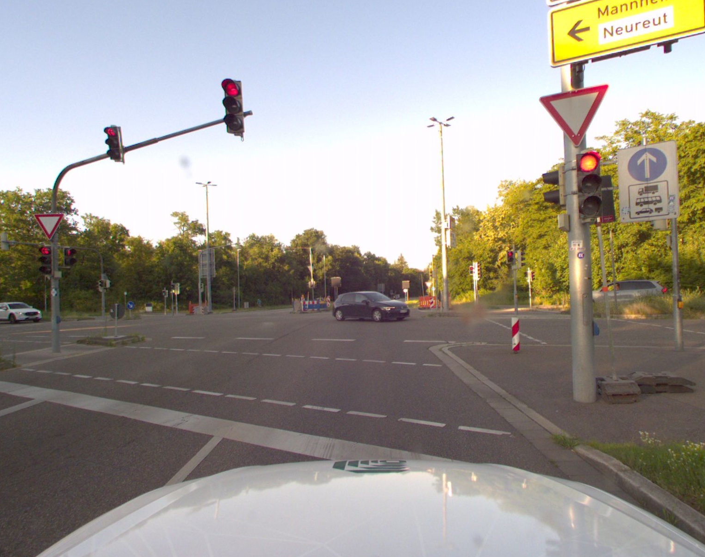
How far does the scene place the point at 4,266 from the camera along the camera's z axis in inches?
2513

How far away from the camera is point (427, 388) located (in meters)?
6.82

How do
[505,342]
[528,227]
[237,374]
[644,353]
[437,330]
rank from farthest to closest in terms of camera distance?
1. [528,227]
2. [437,330]
3. [505,342]
4. [644,353]
5. [237,374]

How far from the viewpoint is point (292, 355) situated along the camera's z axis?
35.5 feet

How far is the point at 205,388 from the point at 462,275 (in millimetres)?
55827

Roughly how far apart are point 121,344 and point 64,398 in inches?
338

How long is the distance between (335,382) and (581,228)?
4429 millimetres

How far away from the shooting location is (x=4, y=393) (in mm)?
7433

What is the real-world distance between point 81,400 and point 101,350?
7.91 metres

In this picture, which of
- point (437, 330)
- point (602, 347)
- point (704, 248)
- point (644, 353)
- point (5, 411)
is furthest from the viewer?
point (704, 248)

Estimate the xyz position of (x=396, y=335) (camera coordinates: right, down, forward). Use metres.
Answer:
(1.44, 1.85, 14.61)

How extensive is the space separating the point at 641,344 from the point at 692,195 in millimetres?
41425

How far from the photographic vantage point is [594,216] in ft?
18.4

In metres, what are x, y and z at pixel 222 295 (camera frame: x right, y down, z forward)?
(-22.00, 3.01, 76.71)

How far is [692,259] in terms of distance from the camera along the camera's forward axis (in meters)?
34.9

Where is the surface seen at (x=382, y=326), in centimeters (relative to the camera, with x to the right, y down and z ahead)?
(122, 195, 1806)

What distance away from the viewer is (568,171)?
592 cm

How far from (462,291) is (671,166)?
55.4m

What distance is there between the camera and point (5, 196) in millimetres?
67476

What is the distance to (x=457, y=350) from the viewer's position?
10.9m

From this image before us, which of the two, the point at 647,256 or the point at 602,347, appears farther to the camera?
the point at 647,256

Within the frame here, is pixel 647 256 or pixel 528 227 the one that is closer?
pixel 647 256

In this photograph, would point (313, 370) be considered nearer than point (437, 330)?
Yes
